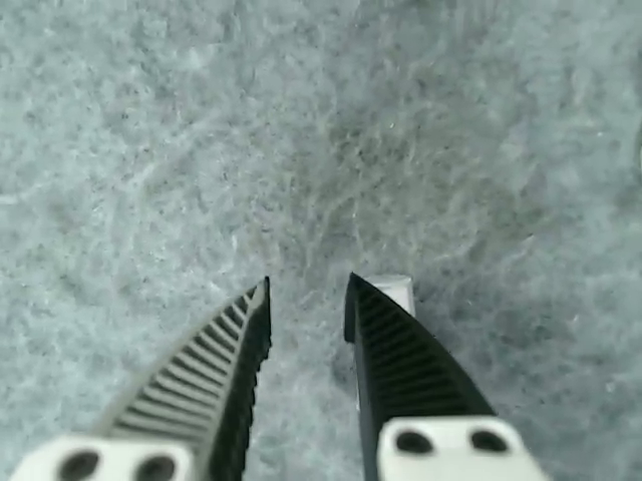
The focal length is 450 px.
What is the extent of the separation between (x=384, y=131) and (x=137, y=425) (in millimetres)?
99

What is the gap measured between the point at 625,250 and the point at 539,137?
42 mm

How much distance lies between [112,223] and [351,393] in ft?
0.30

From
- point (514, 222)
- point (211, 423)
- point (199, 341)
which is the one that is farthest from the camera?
point (514, 222)

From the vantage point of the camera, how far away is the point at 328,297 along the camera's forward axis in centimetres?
14.0

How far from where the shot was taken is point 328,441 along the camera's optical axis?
0.477ft

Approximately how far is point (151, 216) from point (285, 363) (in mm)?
62

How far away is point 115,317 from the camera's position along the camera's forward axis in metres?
0.14

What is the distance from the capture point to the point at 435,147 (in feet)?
0.44

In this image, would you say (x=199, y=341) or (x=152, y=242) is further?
(x=152, y=242)

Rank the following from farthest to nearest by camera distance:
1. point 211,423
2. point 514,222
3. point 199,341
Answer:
point 514,222, point 199,341, point 211,423

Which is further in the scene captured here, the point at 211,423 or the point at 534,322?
the point at 534,322

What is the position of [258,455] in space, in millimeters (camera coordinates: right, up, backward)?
(-20, -68, -147)

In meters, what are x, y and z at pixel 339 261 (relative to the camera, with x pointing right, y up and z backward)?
(0.006, -0.005, -0.139)

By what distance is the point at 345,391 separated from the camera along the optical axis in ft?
0.47

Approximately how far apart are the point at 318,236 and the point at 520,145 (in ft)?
0.21

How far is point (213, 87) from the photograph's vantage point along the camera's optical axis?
13.6cm

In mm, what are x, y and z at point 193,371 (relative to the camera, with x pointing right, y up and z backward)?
(-26, -26, -93)

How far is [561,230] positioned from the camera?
13.4cm

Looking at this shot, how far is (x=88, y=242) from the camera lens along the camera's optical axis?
5.64 inches

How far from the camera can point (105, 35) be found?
137 mm

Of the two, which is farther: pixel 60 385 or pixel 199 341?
pixel 60 385

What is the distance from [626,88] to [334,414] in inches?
5.10
